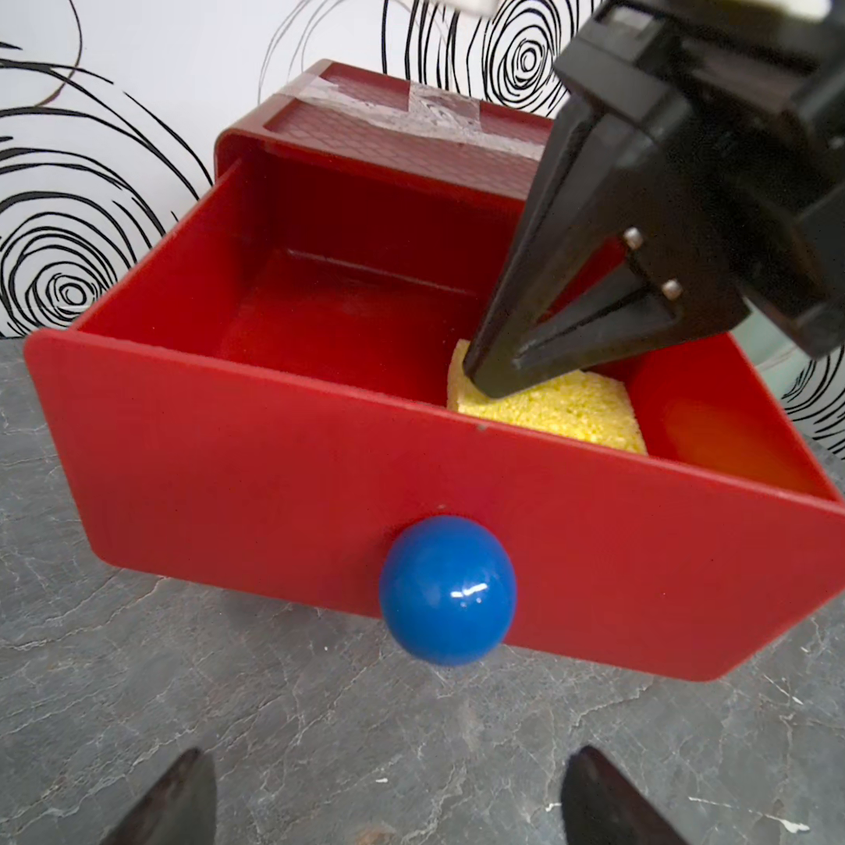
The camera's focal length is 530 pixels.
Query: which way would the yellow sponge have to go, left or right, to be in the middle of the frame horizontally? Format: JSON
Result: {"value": "left"}
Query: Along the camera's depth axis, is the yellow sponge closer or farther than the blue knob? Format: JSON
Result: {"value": "farther"}
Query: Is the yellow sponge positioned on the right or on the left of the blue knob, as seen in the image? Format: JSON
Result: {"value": "right"}
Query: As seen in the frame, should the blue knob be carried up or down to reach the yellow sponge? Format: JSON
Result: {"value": "up"}
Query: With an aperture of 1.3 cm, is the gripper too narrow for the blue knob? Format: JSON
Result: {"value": true}
